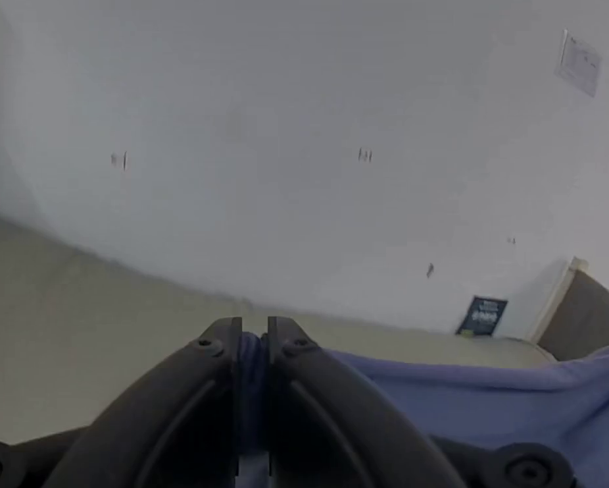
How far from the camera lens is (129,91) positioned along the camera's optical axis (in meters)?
0.838

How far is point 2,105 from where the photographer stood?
803 mm

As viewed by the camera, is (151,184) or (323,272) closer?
(151,184)

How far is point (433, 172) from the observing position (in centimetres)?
102.2

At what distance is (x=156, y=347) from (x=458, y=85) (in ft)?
3.296

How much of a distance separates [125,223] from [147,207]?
89mm

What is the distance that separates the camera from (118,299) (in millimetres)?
834

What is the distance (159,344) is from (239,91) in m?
0.636

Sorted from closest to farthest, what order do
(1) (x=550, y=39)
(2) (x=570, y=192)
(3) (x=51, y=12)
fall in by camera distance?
(3) (x=51, y=12), (1) (x=550, y=39), (2) (x=570, y=192)

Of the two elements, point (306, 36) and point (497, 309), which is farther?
point (497, 309)

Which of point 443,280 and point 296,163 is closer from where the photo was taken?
point 296,163

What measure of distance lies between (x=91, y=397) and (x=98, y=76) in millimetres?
780

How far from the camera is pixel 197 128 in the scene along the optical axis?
899 millimetres

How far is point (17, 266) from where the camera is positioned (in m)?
0.746

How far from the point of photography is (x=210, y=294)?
3.406 feet

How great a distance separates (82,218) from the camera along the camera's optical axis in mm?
971

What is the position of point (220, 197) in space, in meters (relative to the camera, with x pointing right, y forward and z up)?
(-0.225, 0.983, 0.123)

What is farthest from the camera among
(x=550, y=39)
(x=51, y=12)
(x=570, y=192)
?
(x=570, y=192)

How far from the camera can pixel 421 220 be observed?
1.082m

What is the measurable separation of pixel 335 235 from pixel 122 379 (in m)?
0.669

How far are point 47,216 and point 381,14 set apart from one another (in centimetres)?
113.1

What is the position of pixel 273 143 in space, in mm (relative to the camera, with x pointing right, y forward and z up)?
(-79, 937, 257)

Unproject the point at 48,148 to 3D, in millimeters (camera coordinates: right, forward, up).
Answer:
(-731, 876, 244)
